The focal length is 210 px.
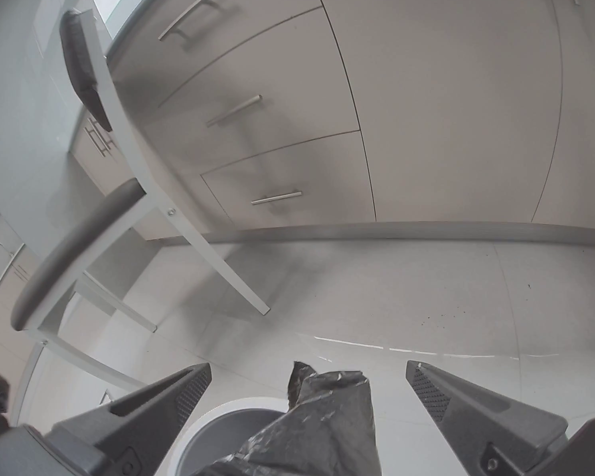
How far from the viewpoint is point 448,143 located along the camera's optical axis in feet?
0.99

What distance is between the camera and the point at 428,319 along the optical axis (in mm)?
371

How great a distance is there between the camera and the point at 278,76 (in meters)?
0.33

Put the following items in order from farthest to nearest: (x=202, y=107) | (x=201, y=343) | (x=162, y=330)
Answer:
(x=162, y=330), (x=201, y=343), (x=202, y=107)

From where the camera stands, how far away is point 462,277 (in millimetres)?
403

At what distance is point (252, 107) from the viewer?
0.39 metres

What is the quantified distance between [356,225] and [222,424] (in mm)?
552

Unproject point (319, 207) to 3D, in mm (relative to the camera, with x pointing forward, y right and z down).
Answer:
(517, 54, -78)

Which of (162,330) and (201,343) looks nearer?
(201,343)

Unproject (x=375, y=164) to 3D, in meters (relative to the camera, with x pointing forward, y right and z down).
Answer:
(0.390, 0.153, -0.148)

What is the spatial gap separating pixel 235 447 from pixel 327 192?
0.49 meters

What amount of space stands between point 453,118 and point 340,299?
1.469ft

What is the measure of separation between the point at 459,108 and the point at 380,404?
0.53 meters

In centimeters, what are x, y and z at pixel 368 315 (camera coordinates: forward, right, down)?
(43.3, 16.2, 17.3)

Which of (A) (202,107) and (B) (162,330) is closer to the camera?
(A) (202,107)

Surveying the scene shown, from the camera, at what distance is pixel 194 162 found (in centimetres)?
54.1

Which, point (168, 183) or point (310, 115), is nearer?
point (310, 115)

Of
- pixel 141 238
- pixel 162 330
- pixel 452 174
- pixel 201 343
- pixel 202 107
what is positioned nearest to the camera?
pixel 452 174

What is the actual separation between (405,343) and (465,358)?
4.94 inches

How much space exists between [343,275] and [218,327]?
40.0 centimetres

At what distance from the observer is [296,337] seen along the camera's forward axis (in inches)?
17.91

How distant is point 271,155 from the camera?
0.46 meters

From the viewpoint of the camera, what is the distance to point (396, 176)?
1.274 feet
